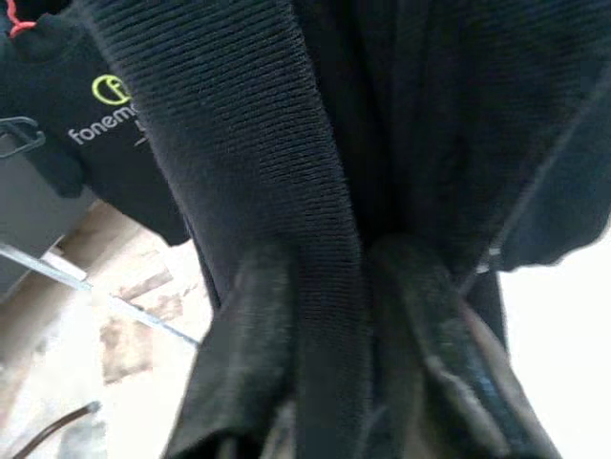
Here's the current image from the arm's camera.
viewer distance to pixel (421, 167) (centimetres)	9.0
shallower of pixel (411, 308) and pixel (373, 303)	pixel (411, 308)
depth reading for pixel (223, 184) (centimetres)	9.4
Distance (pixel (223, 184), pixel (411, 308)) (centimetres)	5.4
